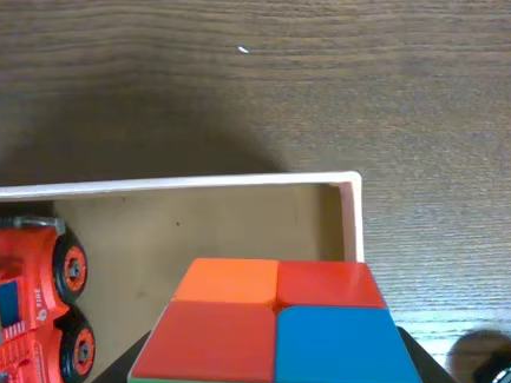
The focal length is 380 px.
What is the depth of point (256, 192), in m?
0.21
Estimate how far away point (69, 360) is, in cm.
18.4
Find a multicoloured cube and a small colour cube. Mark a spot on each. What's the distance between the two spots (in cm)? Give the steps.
Multicoloured cube: at (275, 348), depth ≈ 7.3 cm
Small colour cube: at (316, 283), depth ≈ 9.5 cm
Gap across the image ≈ 1.4 cm
Depth gap = 9.5 - 7.3 = 2.2 cm
Straight-line distance = sqrt(gap across the image^2 + depth gap^2) = sqrt(1.4^2 + 2.2^2) = 2.6 cm
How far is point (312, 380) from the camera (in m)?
0.07
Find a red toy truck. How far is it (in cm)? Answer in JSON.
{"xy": [20, 253], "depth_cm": 16.8}
